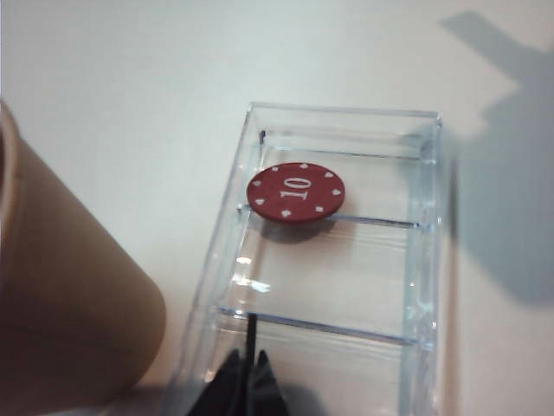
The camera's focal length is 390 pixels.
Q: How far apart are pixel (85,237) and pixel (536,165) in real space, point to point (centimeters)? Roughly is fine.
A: 17 centimeters
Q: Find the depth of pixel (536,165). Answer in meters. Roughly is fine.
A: 0.16 meters
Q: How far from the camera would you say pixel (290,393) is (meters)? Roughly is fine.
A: 0.13 meters
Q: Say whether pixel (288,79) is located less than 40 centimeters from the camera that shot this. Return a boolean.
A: true
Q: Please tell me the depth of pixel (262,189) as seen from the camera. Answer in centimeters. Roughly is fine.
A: 15 centimeters
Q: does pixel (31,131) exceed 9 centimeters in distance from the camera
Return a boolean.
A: true
